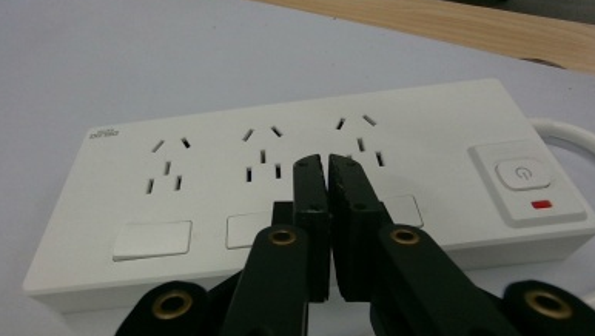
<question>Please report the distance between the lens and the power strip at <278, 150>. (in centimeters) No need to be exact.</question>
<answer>15cm</answer>
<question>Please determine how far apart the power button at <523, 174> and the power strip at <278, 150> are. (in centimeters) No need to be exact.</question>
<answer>10cm</answer>
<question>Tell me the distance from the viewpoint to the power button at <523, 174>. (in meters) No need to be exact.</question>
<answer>0.13m</answer>
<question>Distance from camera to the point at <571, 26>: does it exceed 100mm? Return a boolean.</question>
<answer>true</answer>
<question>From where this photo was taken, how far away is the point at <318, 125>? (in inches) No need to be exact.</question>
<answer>6in</answer>
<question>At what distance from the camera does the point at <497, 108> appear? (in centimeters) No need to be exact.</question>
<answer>15cm</answer>
